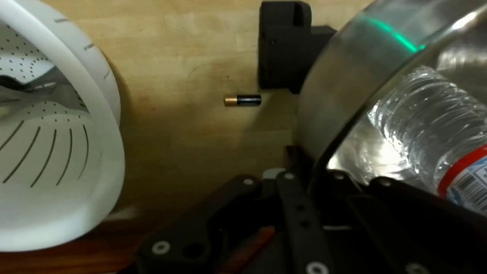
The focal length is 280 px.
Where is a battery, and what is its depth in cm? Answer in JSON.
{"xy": [244, 100], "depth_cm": 38.2}
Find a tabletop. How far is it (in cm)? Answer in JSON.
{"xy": [182, 68], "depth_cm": 35.9}
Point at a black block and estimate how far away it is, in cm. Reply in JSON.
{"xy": [284, 49], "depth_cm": 33.0}
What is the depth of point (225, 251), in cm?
10.5
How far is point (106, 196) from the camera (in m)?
0.254
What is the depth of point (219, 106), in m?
0.391
